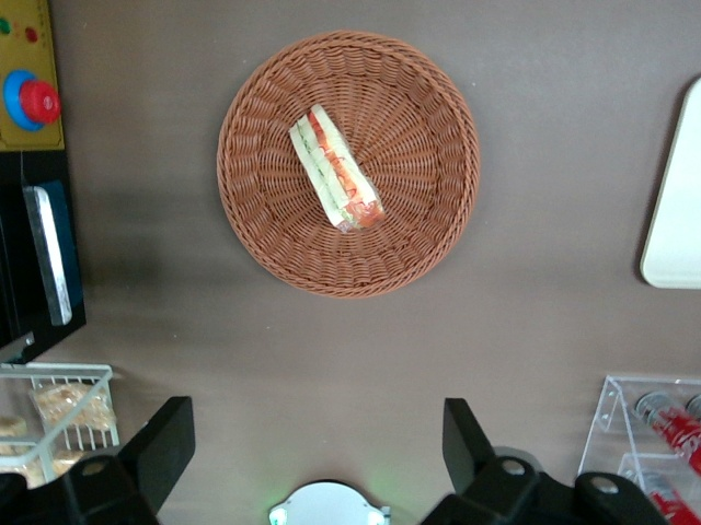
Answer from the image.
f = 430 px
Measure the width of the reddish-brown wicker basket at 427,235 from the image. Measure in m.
0.291 metres

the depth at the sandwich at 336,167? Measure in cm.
43.5 centimetres

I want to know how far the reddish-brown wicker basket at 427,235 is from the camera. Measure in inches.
20.5 inches

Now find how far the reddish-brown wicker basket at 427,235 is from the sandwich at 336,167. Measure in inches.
5.9 inches

